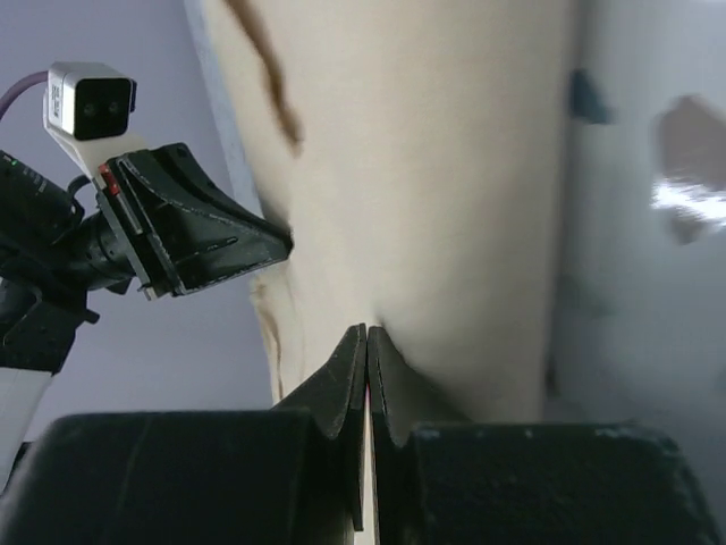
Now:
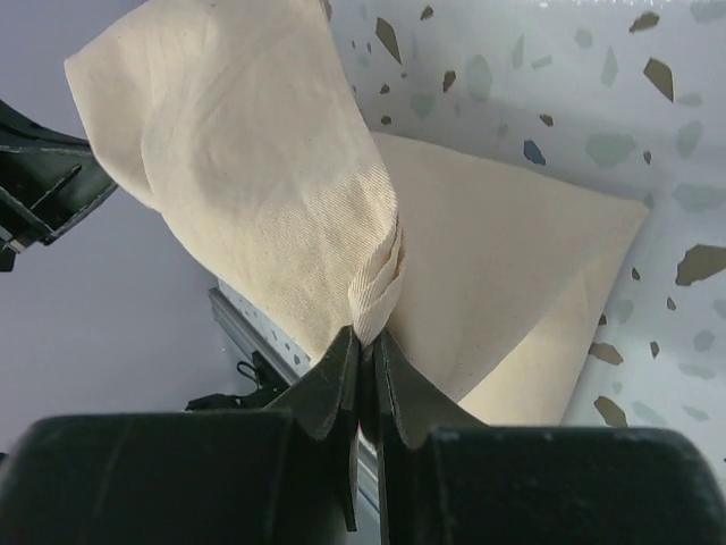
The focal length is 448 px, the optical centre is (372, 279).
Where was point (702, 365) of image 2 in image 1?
out of view
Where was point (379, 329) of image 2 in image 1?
moved
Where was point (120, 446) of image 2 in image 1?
on the gripper
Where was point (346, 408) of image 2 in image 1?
on the gripper
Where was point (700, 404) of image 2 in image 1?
out of view
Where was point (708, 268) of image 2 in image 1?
out of view
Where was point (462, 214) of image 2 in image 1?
hidden
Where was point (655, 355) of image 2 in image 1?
out of view
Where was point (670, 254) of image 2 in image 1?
out of view
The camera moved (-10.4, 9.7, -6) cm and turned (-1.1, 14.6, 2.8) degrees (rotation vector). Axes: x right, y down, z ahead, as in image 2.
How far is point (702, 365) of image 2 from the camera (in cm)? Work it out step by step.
Match in image 1: out of view, so can't triangulate
Depth by eye ≈ 20.0 cm
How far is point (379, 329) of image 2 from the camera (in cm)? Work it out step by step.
Match in image 1: it moved, so can't triangulate
Depth by eye ≈ 13.2 cm
